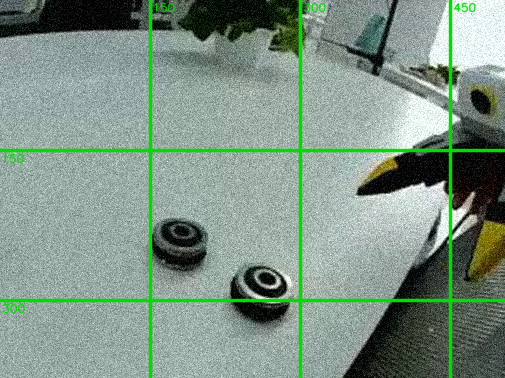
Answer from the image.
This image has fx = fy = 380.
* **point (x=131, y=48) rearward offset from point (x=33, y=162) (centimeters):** 59.9
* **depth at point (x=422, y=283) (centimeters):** 34.3
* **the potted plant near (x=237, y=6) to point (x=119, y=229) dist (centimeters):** 74.2
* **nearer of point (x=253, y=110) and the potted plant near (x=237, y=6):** point (x=253, y=110)
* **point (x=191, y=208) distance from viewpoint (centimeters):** 34.5
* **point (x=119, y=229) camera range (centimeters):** 29.0
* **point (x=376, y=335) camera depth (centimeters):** 29.2
